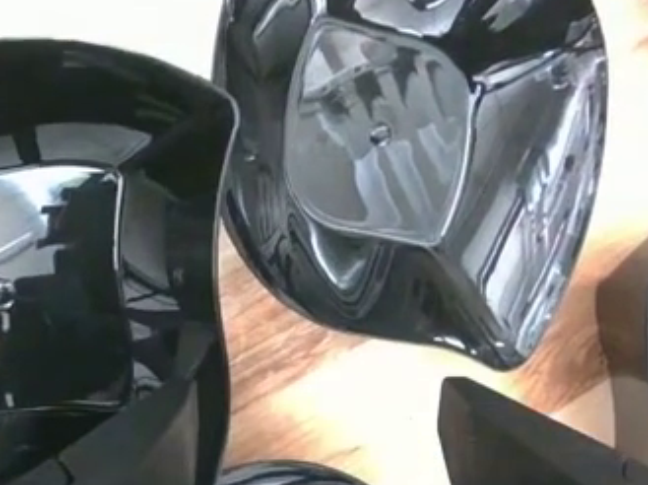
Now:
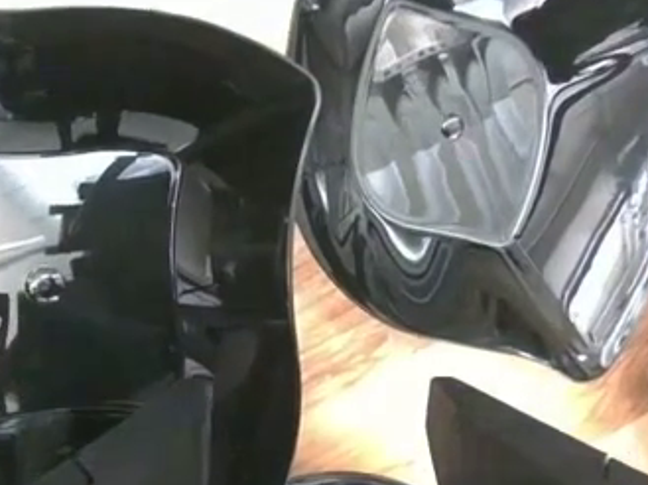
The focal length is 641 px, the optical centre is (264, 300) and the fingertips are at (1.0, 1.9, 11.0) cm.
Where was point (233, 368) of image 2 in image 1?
[185, 367]
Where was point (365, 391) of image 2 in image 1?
[306, 385]
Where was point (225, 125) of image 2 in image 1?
[161, 140]
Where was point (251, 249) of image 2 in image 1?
[188, 256]
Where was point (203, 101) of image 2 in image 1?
[136, 121]
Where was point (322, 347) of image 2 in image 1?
[263, 345]
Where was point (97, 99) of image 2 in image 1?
[41, 119]
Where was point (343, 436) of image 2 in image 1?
[288, 428]
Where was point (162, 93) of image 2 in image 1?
[103, 112]
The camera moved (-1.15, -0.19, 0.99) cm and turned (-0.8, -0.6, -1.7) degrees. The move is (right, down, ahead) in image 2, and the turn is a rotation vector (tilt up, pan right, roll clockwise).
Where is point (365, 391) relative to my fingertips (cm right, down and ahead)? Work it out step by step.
Match in image 1: (306, 385)
Lens distortion: small
With the camera's turn undone = (306, 385) rotated by (0.8, 0.6, 1.7) degrees = (310, 377)
Parallax in x = 310 - 365 = -55 px
Pixels from centre = 310 - 264 = 46 px
Depth = (focal length * move right - pixels from centre * move ahead) / parallax = (641 * (-1.15) - 46 * 0.99) / (-55) = (-737.15 - 45.54) / (-55) = -782.69 / (-55) = 14.2 cm
Right of the camera = (x - centre x) * depth / focal length = (365 - 264) * 14.2 / 641 = 2.2 cm
Down from the camera = (y - centre y) * depth / focal length = (391 - 300) * 14.2 / 641 = 2.0 cm
Offset = (right, down, depth) - fingertips = (2.2, 2.0, 14.2) - (1.0, 1.9, 11.0) = (1.2, 0.1, 3.2) cm
Between the fingers? no
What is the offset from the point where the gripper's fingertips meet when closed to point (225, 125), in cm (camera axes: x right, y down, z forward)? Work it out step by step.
Match in image 1: (161, 140)
Lens distortion: small
With the camera's turn undone = (161, 140) rotated by (0.8, 0.6, 1.7) degrees = (172, 128)
Parallax in x = 172 - 225 = -53 px
Pixels from centre = 172 - 264 = -92 px
Depth = (focal length * move right - pixels from centre * move ahead) / parallax = (641 * (-1.15) - (-92) * 0.99) / (-53) = (-737.15 - (-91.08)) / (-53) = -646.07 / (-53) = 12.2 cm
Right of the camera = (x - centre x) * depth / focal length = (225 - 264) * 12.2 / 641 = -0.7 cm
Down from the camera = (y - centre y) * depth / focal length = (125 - 300) * 12.2 / 641 = -3.3 cm
Offset = (right, down, depth) - fingertips = (-0.7, -3.3, 12.2) - (1.0, 1.9, 11.0) = (-1.7, -5.2, 1.2) cm
Between the fingers? no
